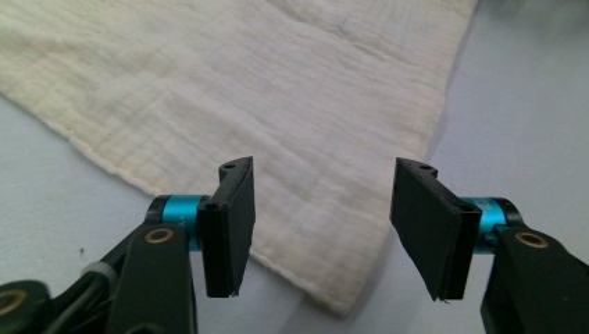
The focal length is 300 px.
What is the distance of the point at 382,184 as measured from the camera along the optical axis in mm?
141

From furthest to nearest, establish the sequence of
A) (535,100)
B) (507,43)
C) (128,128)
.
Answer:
(507,43)
(535,100)
(128,128)

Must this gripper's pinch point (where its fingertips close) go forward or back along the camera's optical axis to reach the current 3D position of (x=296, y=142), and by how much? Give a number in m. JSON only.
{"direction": "forward", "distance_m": 0.033}

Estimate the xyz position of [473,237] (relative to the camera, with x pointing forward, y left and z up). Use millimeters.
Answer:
(69, -41, -16)

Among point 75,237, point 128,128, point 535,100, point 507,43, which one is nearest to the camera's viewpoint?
point 75,237

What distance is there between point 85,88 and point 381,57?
16.2 cm

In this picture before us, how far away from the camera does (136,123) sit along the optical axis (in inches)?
5.55

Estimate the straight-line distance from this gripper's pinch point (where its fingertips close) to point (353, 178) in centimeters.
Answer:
3.2

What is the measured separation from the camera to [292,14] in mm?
193

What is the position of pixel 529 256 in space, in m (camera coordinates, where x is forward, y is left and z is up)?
(0.061, -0.048, -0.018)

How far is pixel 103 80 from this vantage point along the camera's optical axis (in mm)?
151

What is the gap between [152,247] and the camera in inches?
2.51

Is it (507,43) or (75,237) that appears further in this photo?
(507,43)

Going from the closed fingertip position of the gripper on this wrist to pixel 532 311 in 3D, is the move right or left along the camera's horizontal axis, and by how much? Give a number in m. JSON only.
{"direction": "right", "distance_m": 0.031}

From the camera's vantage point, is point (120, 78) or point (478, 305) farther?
point (120, 78)

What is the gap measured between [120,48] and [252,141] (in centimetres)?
9.3

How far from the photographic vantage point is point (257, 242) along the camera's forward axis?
4.77 inches

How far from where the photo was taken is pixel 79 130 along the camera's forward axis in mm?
136

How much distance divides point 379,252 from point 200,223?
8.3cm

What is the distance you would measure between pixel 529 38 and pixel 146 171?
0.861ft

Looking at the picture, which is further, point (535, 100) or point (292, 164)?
point (535, 100)

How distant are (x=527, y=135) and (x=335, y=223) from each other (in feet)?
0.413

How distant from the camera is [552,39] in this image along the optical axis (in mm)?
215

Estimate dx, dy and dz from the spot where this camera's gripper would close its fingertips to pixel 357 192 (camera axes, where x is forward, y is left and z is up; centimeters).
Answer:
(2.4, -1.9, -0.4)

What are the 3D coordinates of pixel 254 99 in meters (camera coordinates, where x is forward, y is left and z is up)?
(0.156, 0.021, 0.035)

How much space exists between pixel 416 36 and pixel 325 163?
0.119m

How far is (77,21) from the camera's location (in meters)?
0.168
